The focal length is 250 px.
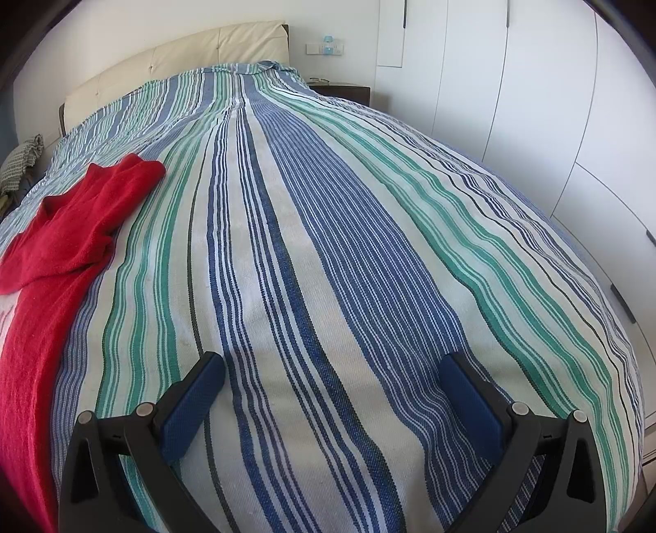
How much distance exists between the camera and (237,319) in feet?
0.356

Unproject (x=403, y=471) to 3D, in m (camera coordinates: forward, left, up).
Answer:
(0.067, -0.026, -0.066)

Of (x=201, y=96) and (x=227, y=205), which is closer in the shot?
(x=227, y=205)

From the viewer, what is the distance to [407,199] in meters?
0.166

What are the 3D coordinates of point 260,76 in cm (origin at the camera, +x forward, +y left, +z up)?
(94.5, 35.6, 106.2)

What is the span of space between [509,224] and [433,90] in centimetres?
125.7

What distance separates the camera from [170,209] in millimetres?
172

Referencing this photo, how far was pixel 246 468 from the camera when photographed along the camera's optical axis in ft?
0.223

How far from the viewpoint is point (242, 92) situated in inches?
33.02

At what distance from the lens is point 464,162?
0.219 metres

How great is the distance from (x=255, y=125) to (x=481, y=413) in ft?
1.237

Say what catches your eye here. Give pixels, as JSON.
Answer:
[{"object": "sweater", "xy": [62, 246]}, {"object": "cream headboard", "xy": [176, 62]}]

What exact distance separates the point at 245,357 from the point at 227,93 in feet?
3.932

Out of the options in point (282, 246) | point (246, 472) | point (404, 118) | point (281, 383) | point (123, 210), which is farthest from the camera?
point (404, 118)

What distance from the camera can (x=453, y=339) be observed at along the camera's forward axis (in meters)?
0.101

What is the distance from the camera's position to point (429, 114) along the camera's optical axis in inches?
40.33

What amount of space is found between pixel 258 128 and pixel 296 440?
337 millimetres

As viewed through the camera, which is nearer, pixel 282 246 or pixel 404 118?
pixel 282 246
